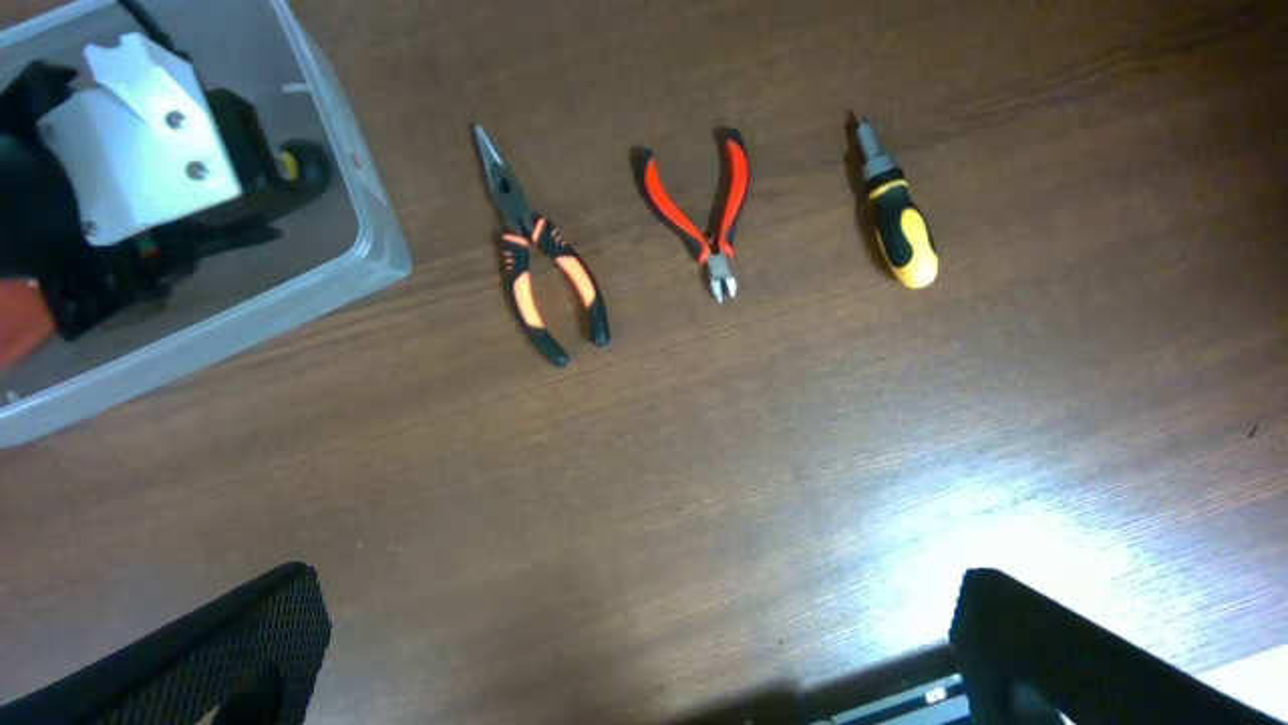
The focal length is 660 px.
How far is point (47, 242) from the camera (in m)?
0.25
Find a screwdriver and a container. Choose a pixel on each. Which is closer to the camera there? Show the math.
Screwdriver: at (906, 240), depth: about 40.8 cm
Container: at (105, 373), depth: about 33.9 cm
Comparison: 33.9 < 40.8
Closer: container
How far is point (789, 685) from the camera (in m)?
0.42
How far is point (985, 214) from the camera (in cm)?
43.5
